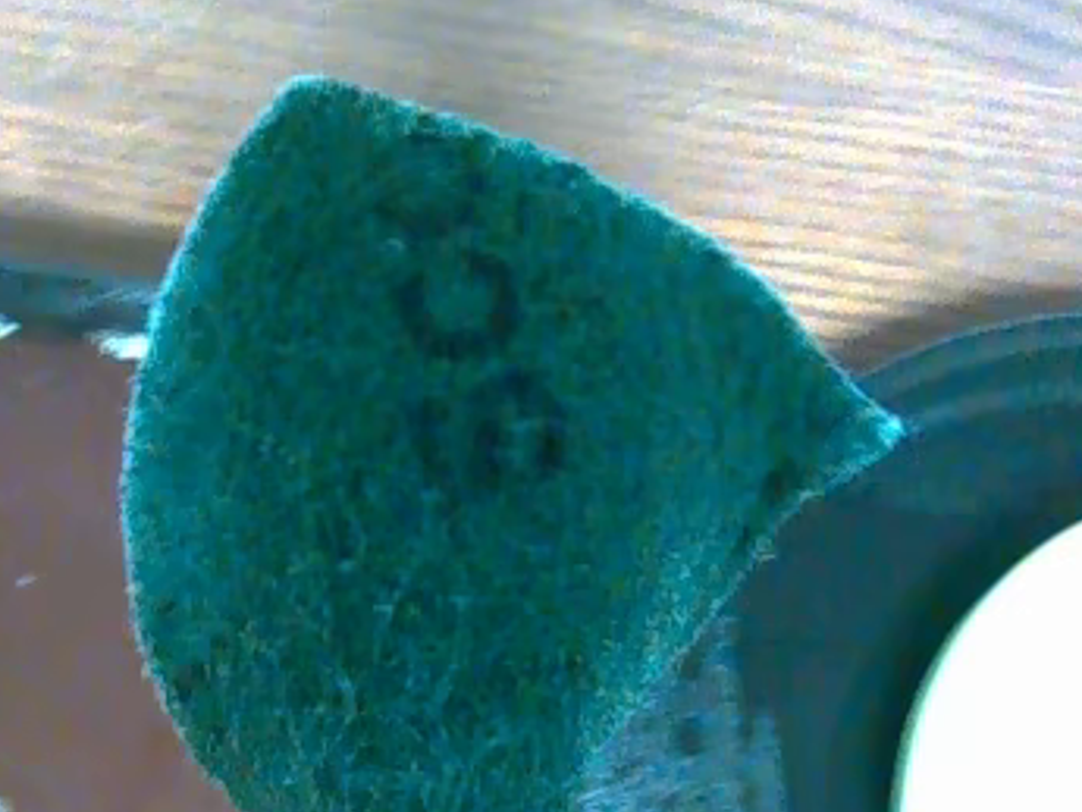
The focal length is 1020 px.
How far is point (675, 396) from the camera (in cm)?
7.7
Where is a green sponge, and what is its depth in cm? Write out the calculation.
Pixel: (497, 415)
Edges: (220, 782), (634, 199)
Size in the image = sqrt((634 - 220)^2 + (782 - 199)^2) = 715 px
Physical size: about 5.4 cm
Depth = focal length * physical size / size in the image = 1020 * 5.4 / 715 = 7.7 cm
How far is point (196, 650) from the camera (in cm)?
7.5
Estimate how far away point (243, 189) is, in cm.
7.8
